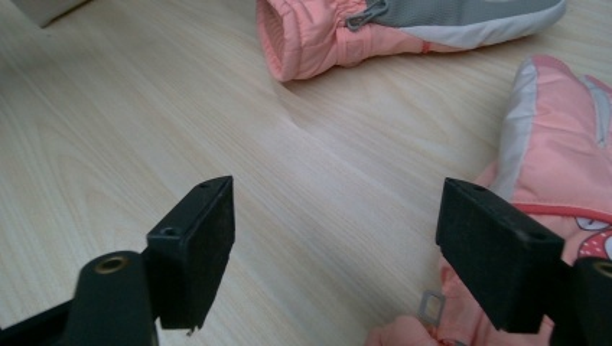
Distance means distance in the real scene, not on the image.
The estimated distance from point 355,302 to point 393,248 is 1.3 inches.
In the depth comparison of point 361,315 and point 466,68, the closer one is point 361,315.
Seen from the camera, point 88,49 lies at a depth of 10.4 inches.
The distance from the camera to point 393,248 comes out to 6.2 inches.
